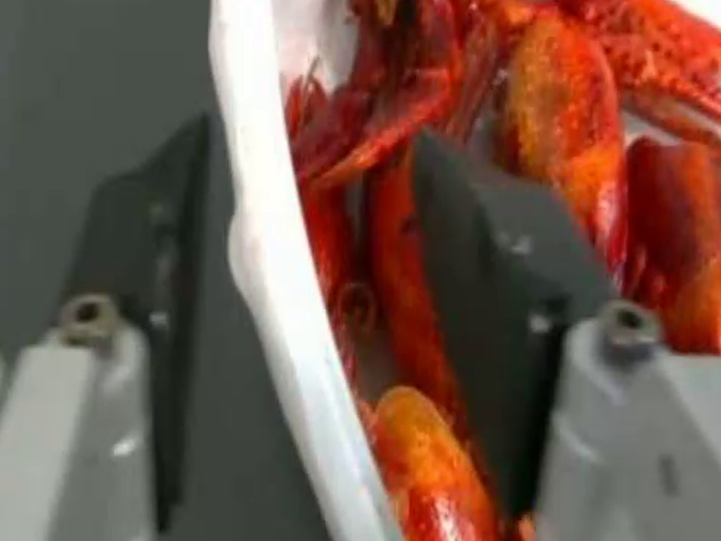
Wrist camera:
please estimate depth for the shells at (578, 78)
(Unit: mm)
roughly 163 mm
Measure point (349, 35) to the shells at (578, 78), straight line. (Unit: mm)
roughly 54 mm
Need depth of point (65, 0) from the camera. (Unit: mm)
roughly 182 mm
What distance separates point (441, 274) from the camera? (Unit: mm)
roughly 121 mm
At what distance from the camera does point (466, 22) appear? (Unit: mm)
roughly 175 mm
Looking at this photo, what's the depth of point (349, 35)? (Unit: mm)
roughly 177 mm
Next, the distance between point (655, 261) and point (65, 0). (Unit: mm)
roughly 153 mm
